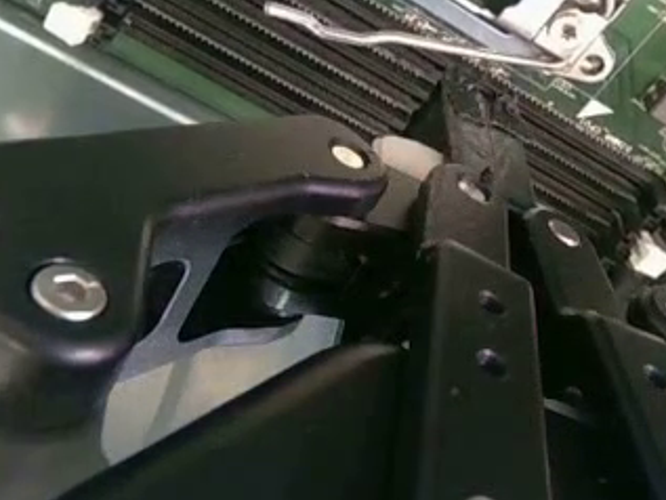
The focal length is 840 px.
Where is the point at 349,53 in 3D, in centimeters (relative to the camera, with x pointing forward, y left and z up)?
(19.2, -0.4, 4.6)

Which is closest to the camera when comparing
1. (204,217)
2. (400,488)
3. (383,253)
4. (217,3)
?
(400,488)

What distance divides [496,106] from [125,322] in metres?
0.097

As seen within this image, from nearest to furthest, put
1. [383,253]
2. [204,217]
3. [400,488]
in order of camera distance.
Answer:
[400,488], [204,217], [383,253]

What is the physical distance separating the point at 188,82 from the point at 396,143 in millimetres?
90

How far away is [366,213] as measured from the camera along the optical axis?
0.111 m

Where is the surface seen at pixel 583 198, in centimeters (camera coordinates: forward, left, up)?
(21.0, -6.4, 1.3)

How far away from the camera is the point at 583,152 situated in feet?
0.661

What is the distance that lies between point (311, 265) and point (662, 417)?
46mm

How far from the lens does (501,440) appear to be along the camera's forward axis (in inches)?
2.90

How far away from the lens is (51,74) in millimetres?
196

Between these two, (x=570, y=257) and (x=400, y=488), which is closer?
(x=400, y=488)

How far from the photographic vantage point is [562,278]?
111mm

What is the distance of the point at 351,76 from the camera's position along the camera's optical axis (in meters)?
0.199

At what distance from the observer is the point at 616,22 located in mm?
181

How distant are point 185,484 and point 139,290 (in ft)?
0.061

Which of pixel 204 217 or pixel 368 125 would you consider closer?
pixel 204 217

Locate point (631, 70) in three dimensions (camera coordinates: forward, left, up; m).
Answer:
(0.188, -0.070, 0.042)

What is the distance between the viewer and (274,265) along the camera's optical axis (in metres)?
0.108

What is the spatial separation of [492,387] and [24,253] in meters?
0.044

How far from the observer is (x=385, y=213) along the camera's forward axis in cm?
11.3
